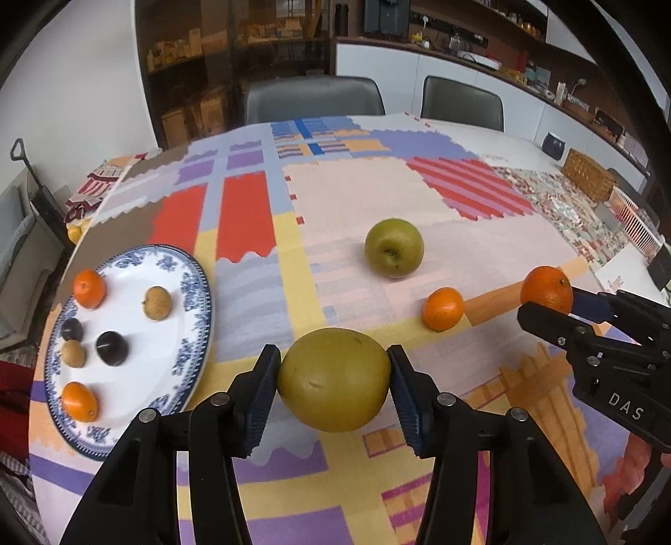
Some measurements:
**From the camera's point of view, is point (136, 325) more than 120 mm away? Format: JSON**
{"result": true}

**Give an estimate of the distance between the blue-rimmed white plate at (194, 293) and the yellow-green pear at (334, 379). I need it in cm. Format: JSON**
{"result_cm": 15.2}

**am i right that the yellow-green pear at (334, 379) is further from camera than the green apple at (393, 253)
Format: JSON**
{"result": false}

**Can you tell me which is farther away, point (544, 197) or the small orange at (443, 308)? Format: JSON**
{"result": "point (544, 197)"}

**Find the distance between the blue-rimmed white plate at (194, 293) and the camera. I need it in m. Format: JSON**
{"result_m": 0.190}

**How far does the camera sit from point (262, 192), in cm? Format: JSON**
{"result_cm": 30.2}

